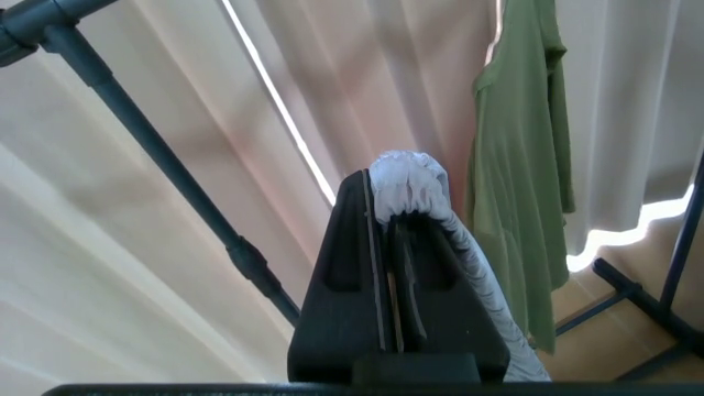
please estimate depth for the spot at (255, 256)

43 centimetres

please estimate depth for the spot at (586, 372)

90 centimetres

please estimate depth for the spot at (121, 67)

45 centimetres

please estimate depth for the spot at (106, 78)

28 centimetres

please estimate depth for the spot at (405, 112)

65 centimetres

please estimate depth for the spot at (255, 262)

43 centimetres

